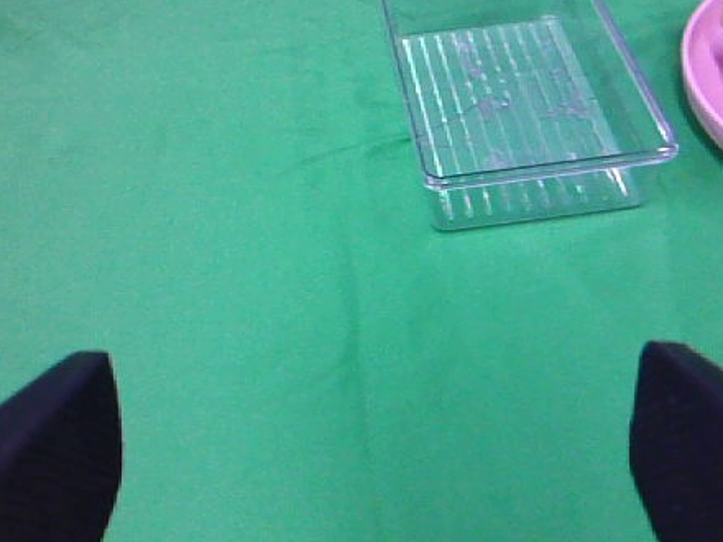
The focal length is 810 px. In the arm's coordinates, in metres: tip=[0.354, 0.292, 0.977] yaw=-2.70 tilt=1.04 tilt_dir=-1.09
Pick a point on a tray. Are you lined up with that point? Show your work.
Tray: at (523, 79)
Spot straight below the gripper: below the image
Error right in the image ≈ 0.087 m
Error up in the image ≈ 0.333 m
Image right, in the arm's axes = (cos(yaw), sin(yaw)) = (cos(-2.70), sin(-2.70)) = (-0.904, -0.427)
Image up, in the arm's axes = (-sin(yaw), cos(yaw)) = (0.427, -0.904)
Move = error right × image right + error up × image up = 0.087 × (-0.904, -0.427) + 0.333 × (0.427, -0.904) = (0.064, -0.338) m
Target = tip + move = (0.354, 0.292) + (0.064, -0.338) = (0.418, -0.046) m
Distance to move = √(0.064² + (-0.338)²) = 0.344 m
Lined up (within 0.02 m)? 0.344 ≥ 0.02, so no
